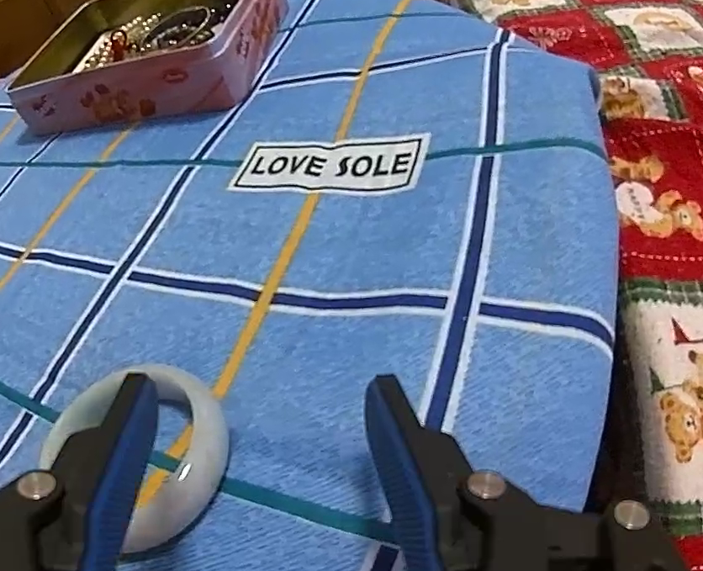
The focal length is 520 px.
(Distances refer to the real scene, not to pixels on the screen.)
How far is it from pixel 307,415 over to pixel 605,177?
14.9 centimeters.
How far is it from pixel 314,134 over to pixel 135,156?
11.7 centimeters.
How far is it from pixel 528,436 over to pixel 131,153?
27.5 centimeters.
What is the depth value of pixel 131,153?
29.5 centimeters.
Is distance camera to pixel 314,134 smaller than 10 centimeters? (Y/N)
N.
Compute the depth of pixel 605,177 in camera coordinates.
19.1 centimeters.
